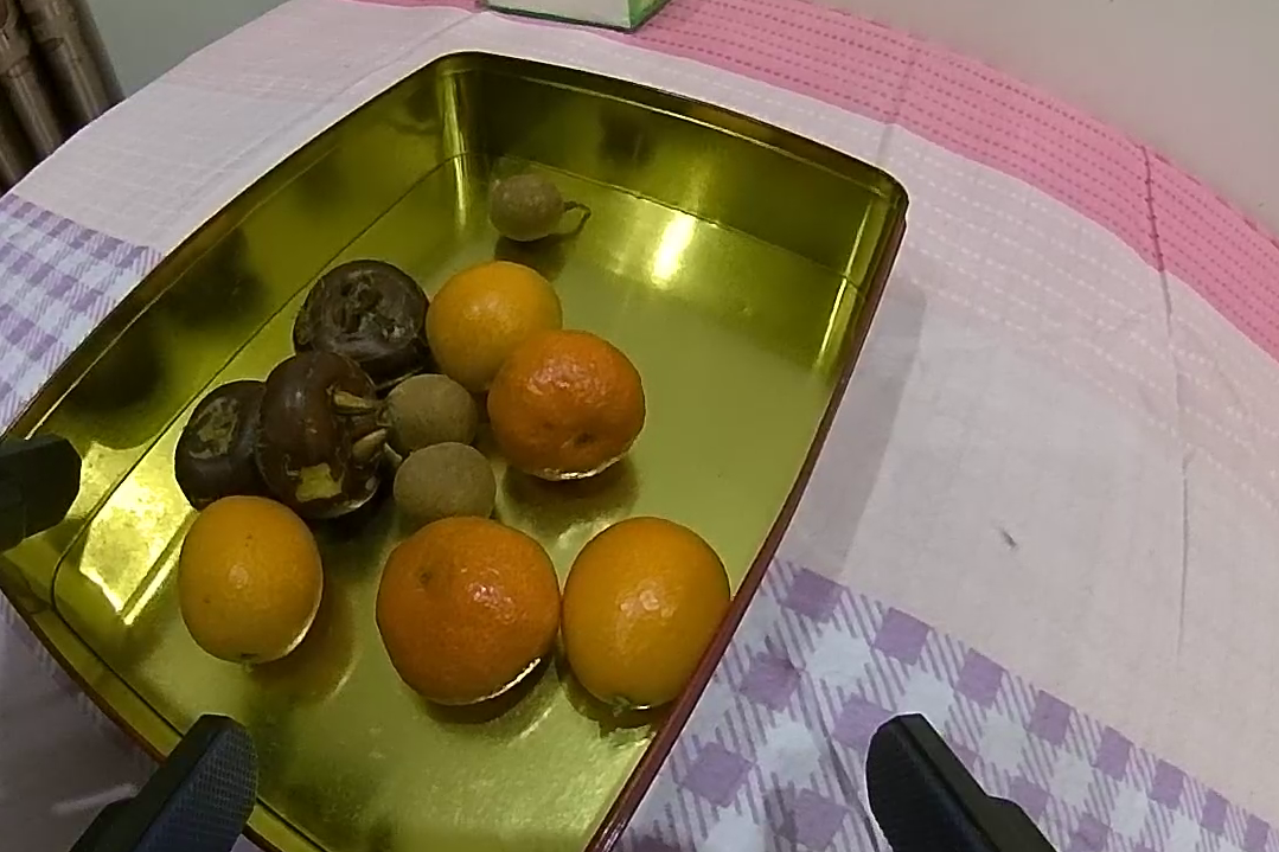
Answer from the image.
Q: If this image were displayed normally, would the part of the cloth at <1136, 516> show up on the right or left half?
A: Right
Q: Which thirds line would the small brownish-green round fruit at <445, 479> have to cross the centre of the frame to reach: left or right?
A: Right
